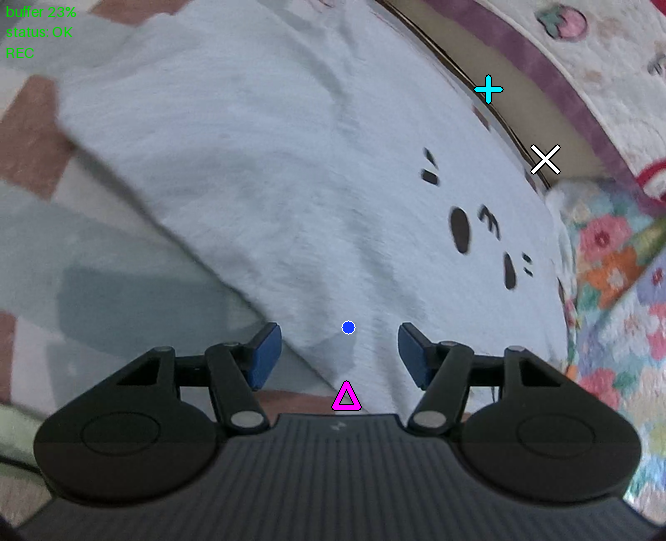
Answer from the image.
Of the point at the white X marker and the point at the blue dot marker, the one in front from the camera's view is the point at the blue dot marker.
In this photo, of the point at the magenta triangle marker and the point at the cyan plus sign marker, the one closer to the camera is the point at the magenta triangle marker.
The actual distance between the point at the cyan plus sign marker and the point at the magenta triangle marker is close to 0.481 metres.
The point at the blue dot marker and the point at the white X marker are 0.537 metres apart.
